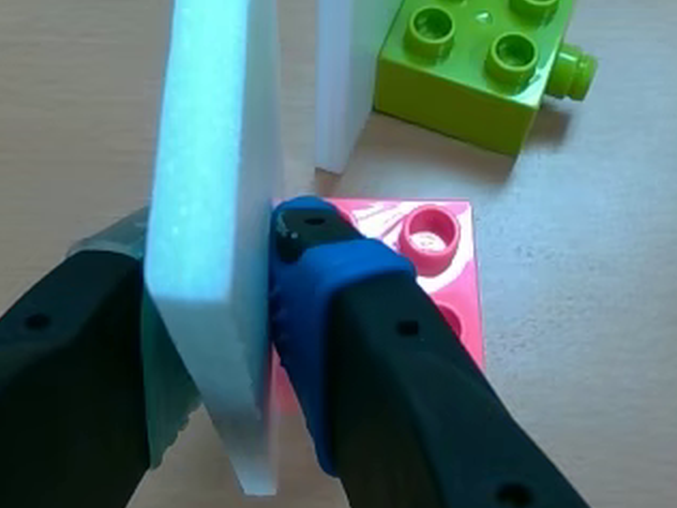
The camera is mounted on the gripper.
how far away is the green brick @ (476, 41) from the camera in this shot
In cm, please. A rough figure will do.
approximately 16 cm

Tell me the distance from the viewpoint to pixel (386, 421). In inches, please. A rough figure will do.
approximately 3 in

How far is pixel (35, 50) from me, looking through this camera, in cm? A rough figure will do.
approximately 19 cm

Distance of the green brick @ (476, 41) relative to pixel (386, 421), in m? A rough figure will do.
approximately 0.10 m

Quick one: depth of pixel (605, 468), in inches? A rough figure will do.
approximately 6 in

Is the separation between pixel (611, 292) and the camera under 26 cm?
yes

